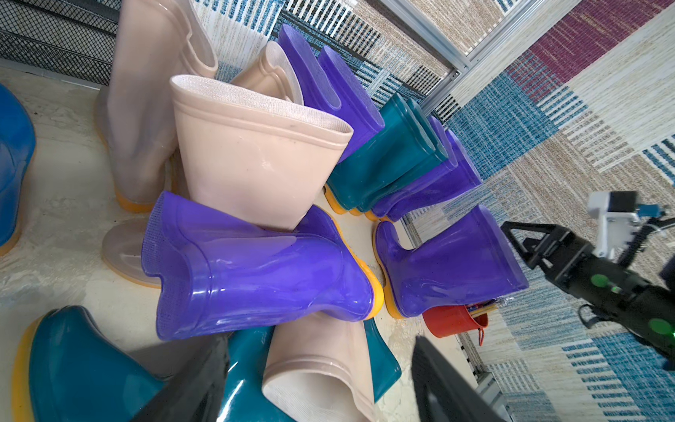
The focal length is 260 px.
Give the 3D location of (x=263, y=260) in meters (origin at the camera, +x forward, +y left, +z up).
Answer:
(0.207, 0.061, -0.038)

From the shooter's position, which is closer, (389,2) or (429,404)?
(429,404)

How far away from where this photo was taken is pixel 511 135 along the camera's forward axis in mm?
724

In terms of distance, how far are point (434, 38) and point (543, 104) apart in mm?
319

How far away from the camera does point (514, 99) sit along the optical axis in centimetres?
71.9

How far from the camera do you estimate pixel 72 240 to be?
0.312 metres

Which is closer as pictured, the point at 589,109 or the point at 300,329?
the point at 300,329

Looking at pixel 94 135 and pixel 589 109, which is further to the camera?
pixel 589 109

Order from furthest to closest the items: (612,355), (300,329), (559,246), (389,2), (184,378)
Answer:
(612,355) → (389,2) → (559,246) → (300,329) → (184,378)

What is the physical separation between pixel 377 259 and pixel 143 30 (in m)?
0.611

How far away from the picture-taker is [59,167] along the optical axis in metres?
0.340

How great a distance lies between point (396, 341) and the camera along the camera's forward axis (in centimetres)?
58.5

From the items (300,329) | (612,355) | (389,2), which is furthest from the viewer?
(612,355)

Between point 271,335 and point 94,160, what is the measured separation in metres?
0.373

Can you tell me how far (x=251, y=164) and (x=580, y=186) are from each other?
2.461ft

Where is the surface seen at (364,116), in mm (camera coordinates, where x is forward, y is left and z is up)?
(416, -43, 144)

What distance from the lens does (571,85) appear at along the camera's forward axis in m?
0.637

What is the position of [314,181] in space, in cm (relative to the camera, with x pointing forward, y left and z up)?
(28.5, 2.7, 3.2)

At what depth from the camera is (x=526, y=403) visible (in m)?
0.702

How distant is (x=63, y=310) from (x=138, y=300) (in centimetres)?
9.6

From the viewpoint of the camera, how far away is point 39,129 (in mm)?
346

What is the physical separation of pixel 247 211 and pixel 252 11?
1.329 feet

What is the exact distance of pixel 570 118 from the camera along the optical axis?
25.15 inches
